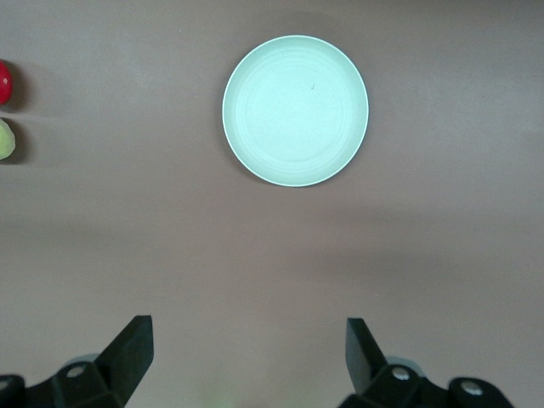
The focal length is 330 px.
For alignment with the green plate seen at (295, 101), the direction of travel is right.
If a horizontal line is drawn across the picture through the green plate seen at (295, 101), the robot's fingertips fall below it.
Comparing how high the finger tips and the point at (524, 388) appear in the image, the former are higher.
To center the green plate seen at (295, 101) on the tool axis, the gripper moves 48 mm right and 181 mm up.
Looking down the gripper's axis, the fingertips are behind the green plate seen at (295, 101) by 380 mm.
